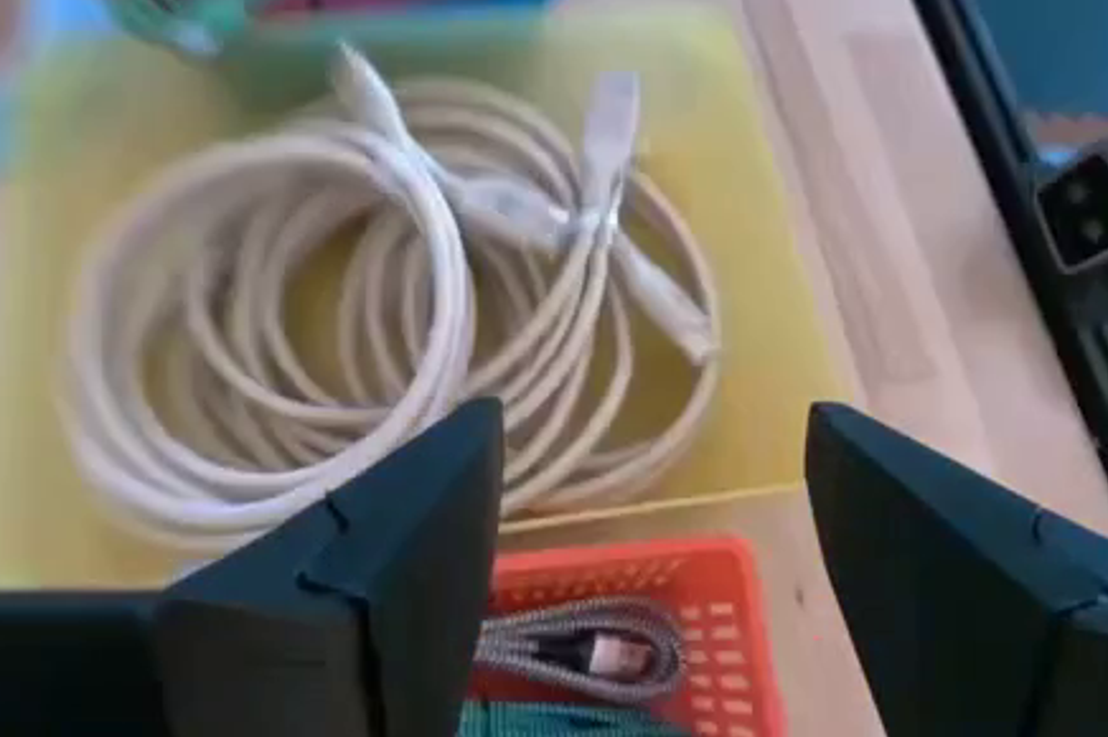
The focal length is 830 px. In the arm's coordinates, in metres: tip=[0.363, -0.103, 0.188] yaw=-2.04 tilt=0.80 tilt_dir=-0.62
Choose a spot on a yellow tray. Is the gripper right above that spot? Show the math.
Yellow tray: at (125, 105)
Where the gripper would land: (539, 566)
Offset right in the picture ≈ -0.157 m
Offset up in the picture ≈ 0.163 m
Picture right, in the arm's axes = (cos(yaw), sin(yaw)) = (cos(-2.04), sin(-2.04)) = (-0.452, -0.892)
Picture up, in the arm's axes = (-sin(yaw), cos(yaw)) = (0.892, -0.452)
Move = offset right × picture right + offset up × picture up = -0.157 × (-0.452, -0.892) + 0.163 × (0.892, -0.452) = (0.216, 0.066) m
Goal = tip + move = (0.363, -0.103) + (0.216, 0.066) = (0.579, -0.037) m
Distance to move = √(0.216² + 0.066²) = 0.226 m
Lined up (within 0.02 m)? 0.226 ≥ 0.02, so no
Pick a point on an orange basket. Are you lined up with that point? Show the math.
Orange basket: at (689, 575)
Where the gripper would land: (539, 566)
Offset right in the picture ≈ 0.048 m
Offset up in the picture ≈ 0.000 m
Picture right, in the arm's axes = (cos(yaw), sin(yaw)) = (cos(-2.04), sin(-2.04)) = (-0.452, -0.892)
Picture up, in the arm's axes = (-sin(yaw), cos(yaw)) = (0.892, -0.452)
Move = offset right × picture right + offset up × picture up = 0.048 × (-0.452, -0.892) + 0.000 × (0.892, -0.452) = (-0.022, -0.043) m
Goal = tip + move = (0.363, -0.103) + (-0.022, -0.043) = (0.341, -0.146) m
Distance to move = √((-0.022)² + (-0.043)²) = 0.048 m
Lined up (within 0.02 m)? 0.048 ≥ 0.02, so no
